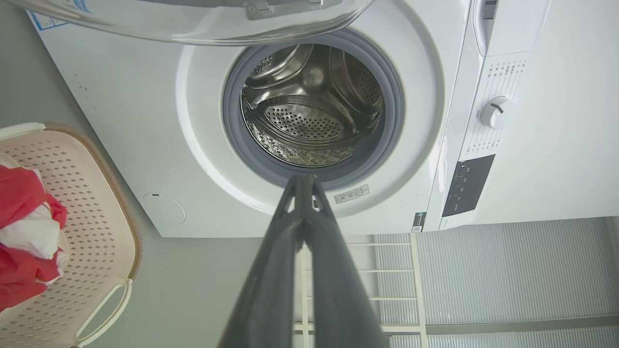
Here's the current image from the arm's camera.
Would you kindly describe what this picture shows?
A dark gripper points toward an open, empty white front-loading washing machine that appears sideways, with a light-coloured basket of red and white fabric at the left and a pale rack near the bottom.
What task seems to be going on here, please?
It looks like the laundry is being done, perhaps by moving clothes between a basket and a machine.
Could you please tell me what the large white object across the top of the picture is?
It is a front-loading washing machine with its door open.
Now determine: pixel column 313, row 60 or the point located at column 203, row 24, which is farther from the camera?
pixel column 313, row 60
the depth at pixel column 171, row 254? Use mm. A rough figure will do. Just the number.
742
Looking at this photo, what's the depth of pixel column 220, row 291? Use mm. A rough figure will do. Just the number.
1021
